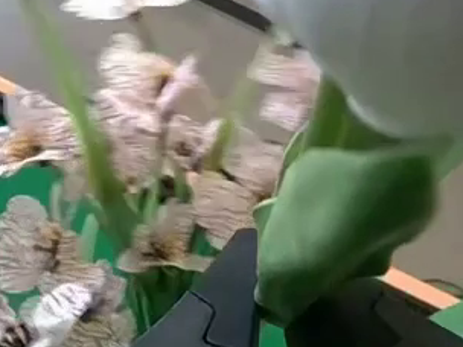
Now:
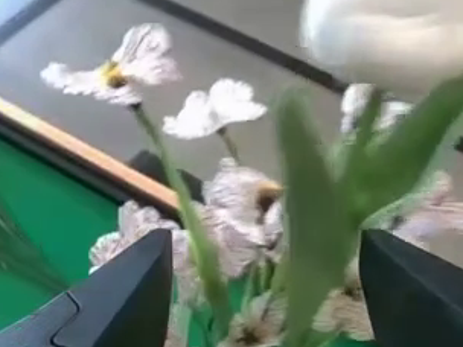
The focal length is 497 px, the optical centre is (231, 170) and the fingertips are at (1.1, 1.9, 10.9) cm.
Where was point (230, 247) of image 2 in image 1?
[125, 139]
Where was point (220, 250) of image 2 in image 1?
[113, 143]
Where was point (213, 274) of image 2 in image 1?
[107, 173]
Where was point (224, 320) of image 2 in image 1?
[123, 228]
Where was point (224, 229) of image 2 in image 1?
[121, 121]
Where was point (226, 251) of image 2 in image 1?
[120, 144]
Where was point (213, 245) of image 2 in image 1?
[105, 137]
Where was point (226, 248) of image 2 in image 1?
[120, 141]
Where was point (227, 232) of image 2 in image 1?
[124, 125]
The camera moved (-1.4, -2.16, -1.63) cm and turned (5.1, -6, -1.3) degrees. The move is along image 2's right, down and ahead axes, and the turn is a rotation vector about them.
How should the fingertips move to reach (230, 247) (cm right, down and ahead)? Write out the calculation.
Match in image 1: (125, 139)
Lens distortion: small
Corrected for the turn = (125, 139) rotated by (-5.1, 6, 1.3) degrees = (179, 182)
Disparity in y = 182 − 247 = -65 px
Pixels from centre = 182 − 170 = 12 px
Depth = (focal length × move down − pixels from centre × move ahead) / disparity = (497 × (-2.16) − 12 × (-1.63)) / (-65) = (-1073.52 − (-19.56)) / (-65) = -1053.96 / (-65) = 16.2 cm
Right of the camera = (x − centre x) × depth / focal length = (230 − 231) × 16.2 / 497 = 0.0 cm
Down from the camera = (y − centre y) × depth / focal length = (247 − 170) × 16.2 / 497 = 2.5 cm
From the fingertips = (right, down, depth) − fingertips = (0.0, 2.5, 16.2) − (1.1, 1.9, 10.9) = (-1.1, 0.6, 5.3) cm
Would closing now pinch that exact spot? no
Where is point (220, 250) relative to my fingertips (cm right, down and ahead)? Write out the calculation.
Match in image 1: (113, 143)
Lens distortion: small
Corrected for the turn = (113, 143) rotated by (-5.1, 6, 1.3) degrees = (167, 185)
Disparity in y = 185 − 250 = -65 px
Pixels from centre = 185 − 170 = 15 px
Depth = (focal length × move down − pixels from centre × move ahead) / disparity = (497 × (-2.16) − 15 × (-1.63)) / (-65) = (-1073.52 − (-24.45)) / (-65) = -1049.07 / (-65) = 16.1 cm
Right of the camera = (x − centre x) × depth / focal length = (220 − 231) × 16.1 / 497 = -0.4 cm
Down from the camera = (y − centre y) × depth / focal length = (250 − 170) × 16.1 / 497 = 2.6 cm
From the fingertips = (right, down, depth) − fingertips = (-0.4, 2.6, 16.1) − (1.1, 1.9, 10.9) = (-1.5, 0.7, 5.2) cm
Would closing now pinch that exact spot? no
